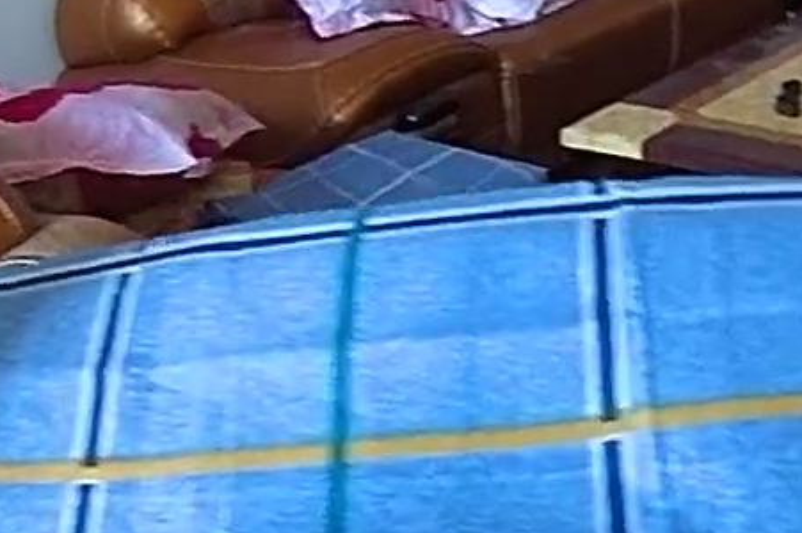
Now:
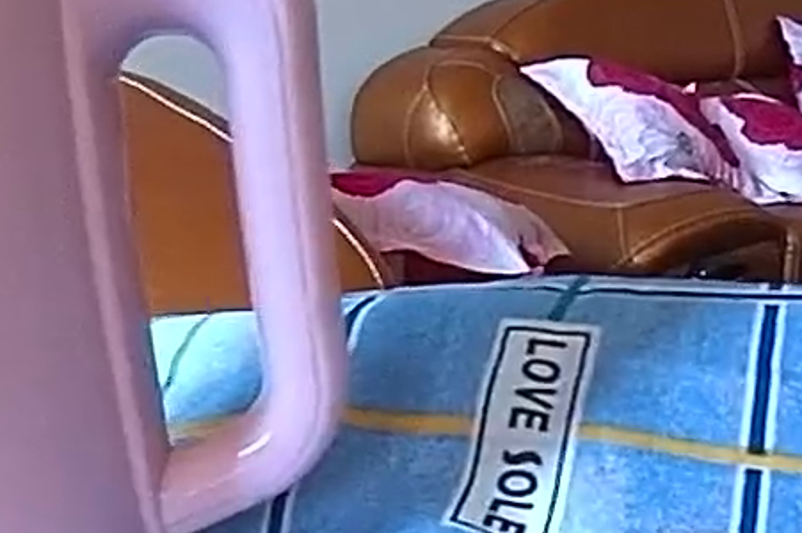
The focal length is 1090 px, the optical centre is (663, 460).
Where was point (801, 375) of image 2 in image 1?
[143, 357]
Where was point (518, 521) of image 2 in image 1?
out of view
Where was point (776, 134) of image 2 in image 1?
out of view
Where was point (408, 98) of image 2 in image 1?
out of view
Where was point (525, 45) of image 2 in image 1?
out of view
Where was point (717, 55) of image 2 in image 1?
out of view
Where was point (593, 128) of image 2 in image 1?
out of view
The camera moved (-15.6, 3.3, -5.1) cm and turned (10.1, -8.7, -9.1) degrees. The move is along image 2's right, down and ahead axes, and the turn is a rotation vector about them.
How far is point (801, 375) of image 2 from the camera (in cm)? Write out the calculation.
Match in image 1: (143, 357)
Lens distortion: too large to triangulate
Estimated depth ~ 37.7 cm
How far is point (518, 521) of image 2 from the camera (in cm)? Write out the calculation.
Match in image 1: out of view, so can't triangulate
Estimated depth ~ 34.2 cm
